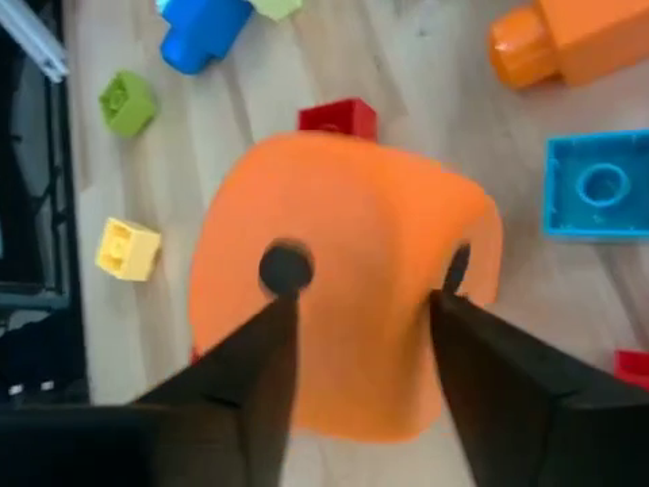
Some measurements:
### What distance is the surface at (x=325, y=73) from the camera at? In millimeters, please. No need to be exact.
228

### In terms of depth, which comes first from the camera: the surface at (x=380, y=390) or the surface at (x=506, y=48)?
surface at (x=380, y=390)

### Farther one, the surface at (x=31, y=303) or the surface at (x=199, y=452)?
surface at (x=31, y=303)

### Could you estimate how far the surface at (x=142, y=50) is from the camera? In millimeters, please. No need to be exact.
333

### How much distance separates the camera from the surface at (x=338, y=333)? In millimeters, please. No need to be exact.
110

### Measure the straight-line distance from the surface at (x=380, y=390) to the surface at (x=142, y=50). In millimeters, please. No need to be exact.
327

